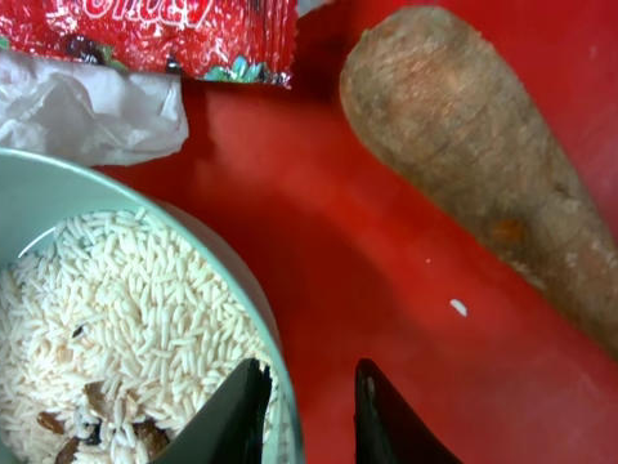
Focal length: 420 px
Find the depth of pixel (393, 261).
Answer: The depth is 11.7 centimeters.
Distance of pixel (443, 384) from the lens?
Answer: Roughly 12.1 centimeters from the viewpoint.
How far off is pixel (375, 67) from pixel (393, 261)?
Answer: 5.4 centimeters or so.
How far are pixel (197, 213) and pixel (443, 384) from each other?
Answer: Approximately 8.7 centimeters.
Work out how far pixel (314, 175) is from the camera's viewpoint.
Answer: Somewhere near 11.5 centimeters.
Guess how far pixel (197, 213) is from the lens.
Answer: It's 12.0 centimeters away.
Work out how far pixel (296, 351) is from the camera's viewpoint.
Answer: The depth is 12.4 centimeters.
